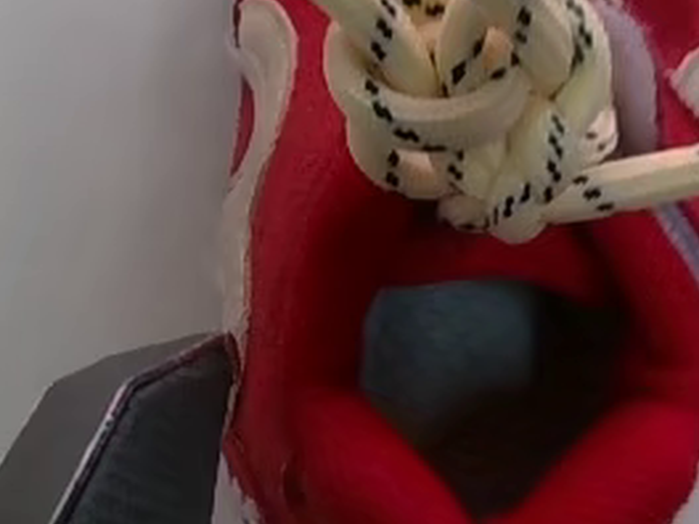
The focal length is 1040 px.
distance camera the point at (591, 430)
Roughly is fine. Approximately 4 inches.
Which has the larger depth value, the point at (538, 321) or the point at (48, 445)? My answer is the point at (538, 321).
Along the viewing direction, how far away is the point at (374, 181)? Roughly is fine. 4 inches or so.
Give me the range from the camera to the point at (207, 369). Roughly is fine. Around 4 inches.
